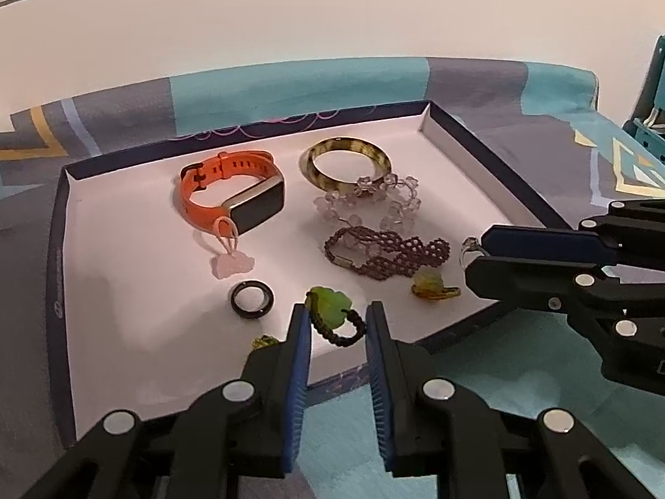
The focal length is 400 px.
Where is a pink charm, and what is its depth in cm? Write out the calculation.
Position in the image: (230, 260)
Edge pixels: (220, 217), (235, 273)
Apparent size = √((235 - 220)² + (273 - 217)²) = 58 px
Real size ≈ 3.2 cm
Distance = focal length × real size / apparent size = 400 × 3.2 / 58 = 22.1 cm
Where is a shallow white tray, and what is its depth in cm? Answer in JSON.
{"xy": [121, 199], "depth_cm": 23.5}
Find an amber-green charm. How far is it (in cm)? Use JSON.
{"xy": [432, 287], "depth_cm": 20.9}
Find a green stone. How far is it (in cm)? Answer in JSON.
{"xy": [330, 305], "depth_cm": 12.5}
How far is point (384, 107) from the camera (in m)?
0.310
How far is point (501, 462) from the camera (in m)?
0.055
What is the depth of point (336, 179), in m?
0.276
